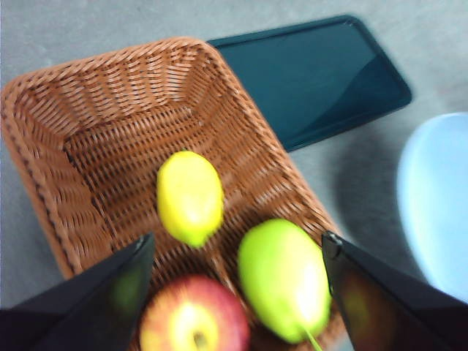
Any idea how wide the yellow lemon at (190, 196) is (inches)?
~2.2 inches.

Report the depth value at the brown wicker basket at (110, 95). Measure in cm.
~31.4 centimetres.

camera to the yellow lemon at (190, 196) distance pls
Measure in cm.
~26.3 centimetres.

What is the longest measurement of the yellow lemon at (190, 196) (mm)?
~79 millimetres.

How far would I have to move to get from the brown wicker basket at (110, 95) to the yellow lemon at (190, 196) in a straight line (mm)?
~134 millimetres.

